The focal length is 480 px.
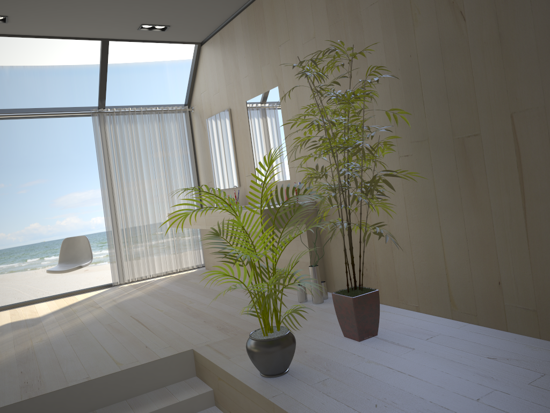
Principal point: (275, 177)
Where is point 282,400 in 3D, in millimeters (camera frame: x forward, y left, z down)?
(2121, -32, 993)

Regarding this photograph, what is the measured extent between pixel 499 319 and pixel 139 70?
15.0 m

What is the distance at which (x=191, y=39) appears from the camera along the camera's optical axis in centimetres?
554

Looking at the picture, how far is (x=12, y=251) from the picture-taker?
554 inches

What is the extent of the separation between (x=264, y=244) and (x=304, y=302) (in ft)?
5.13

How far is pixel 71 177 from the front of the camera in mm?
14927

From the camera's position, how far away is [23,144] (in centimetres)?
1442

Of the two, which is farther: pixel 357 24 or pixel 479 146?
pixel 357 24

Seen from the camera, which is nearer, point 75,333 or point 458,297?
point 458,297

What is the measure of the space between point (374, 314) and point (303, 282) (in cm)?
60

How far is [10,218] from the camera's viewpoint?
1412 centimetres

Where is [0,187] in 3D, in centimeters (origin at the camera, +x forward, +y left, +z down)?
(1405, 810, 28)

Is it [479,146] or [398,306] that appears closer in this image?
[479,146]

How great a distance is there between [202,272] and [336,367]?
3.63 metres

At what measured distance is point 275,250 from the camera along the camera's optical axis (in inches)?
93.2

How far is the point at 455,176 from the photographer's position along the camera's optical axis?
110 inches

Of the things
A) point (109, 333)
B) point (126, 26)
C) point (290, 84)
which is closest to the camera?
point (109, 333)

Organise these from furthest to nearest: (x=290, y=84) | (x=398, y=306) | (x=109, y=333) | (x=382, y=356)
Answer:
(x=290, y=84) > (x=109, y=333) > (x=398, y=306) > (x=382, y=356)

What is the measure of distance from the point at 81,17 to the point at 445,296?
3.97m

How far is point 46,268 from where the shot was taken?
1447 centimetres

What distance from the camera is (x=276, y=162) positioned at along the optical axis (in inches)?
178

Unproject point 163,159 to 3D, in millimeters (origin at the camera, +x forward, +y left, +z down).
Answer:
(5925, 1389, -223)

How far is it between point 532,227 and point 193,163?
4415 millimetres
